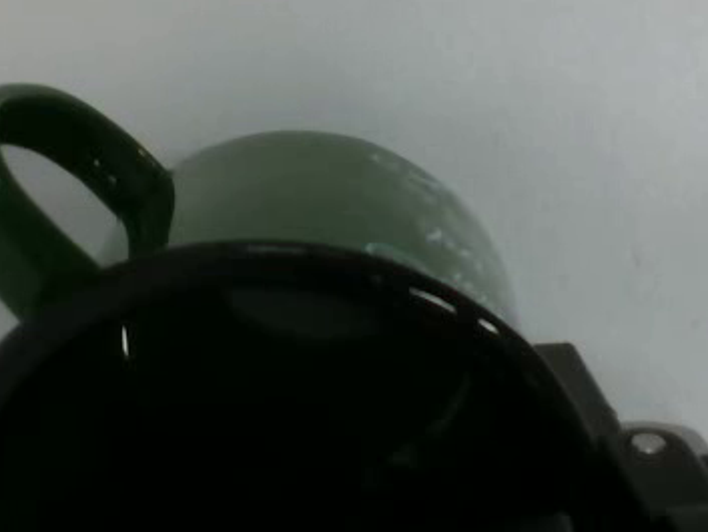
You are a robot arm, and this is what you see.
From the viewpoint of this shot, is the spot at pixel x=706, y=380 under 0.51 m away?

yes

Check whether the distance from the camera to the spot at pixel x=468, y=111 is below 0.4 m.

yes

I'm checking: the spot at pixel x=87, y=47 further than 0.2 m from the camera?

yes

